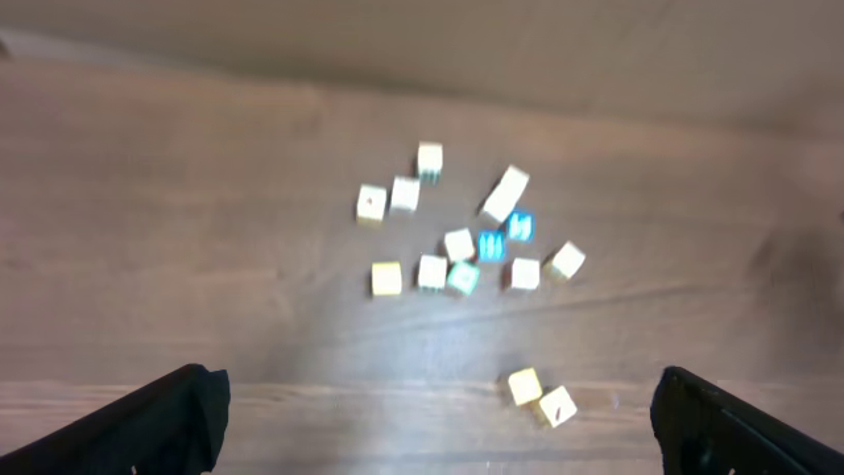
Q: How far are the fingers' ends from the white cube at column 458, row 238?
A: 406 mm
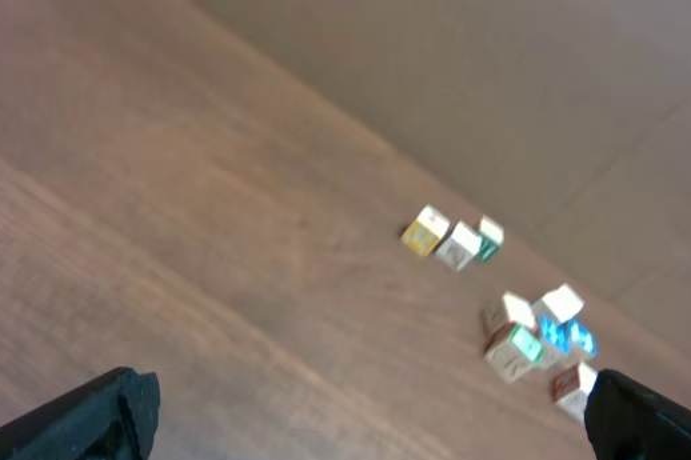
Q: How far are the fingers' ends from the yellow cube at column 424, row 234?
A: 325 mm
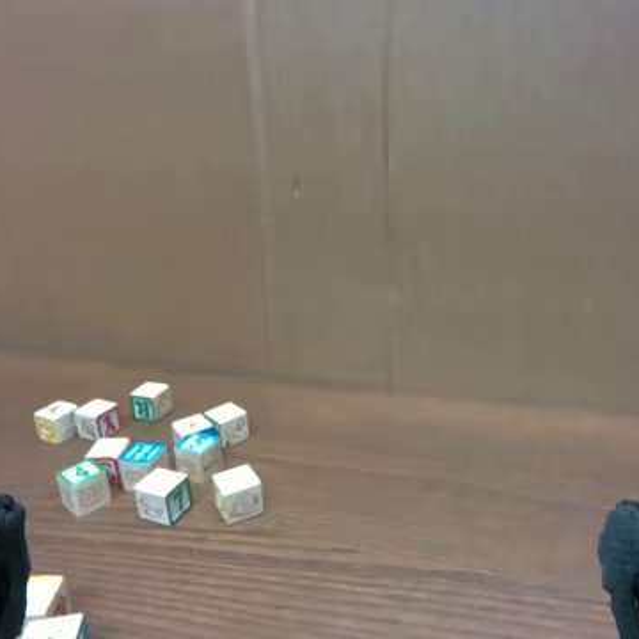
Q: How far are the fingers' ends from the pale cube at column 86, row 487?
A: 425 mm
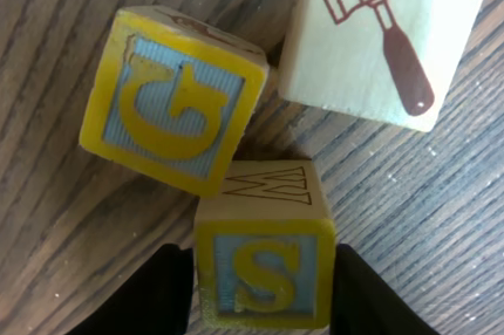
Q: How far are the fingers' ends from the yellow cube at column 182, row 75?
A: 52 mm
